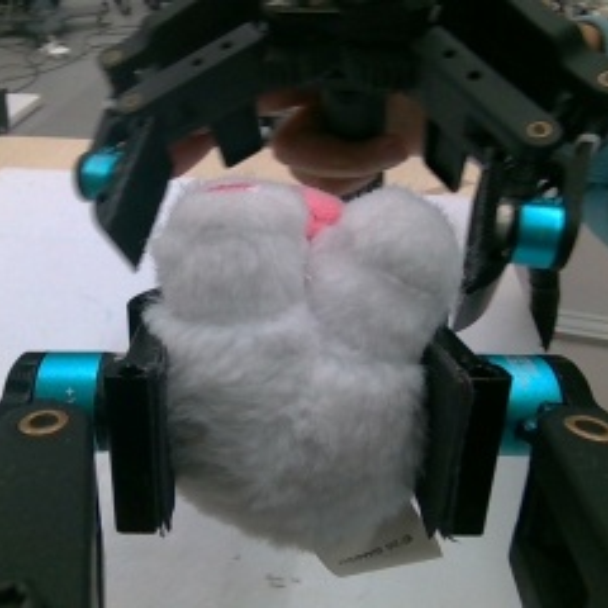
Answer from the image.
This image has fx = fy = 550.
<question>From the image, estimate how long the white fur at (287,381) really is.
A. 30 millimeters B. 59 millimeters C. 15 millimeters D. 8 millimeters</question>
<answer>B</answer>
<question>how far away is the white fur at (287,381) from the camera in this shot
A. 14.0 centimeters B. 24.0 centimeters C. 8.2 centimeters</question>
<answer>C</answer>
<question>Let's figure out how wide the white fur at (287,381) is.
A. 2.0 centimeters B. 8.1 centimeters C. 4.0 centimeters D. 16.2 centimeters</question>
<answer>C</answer>
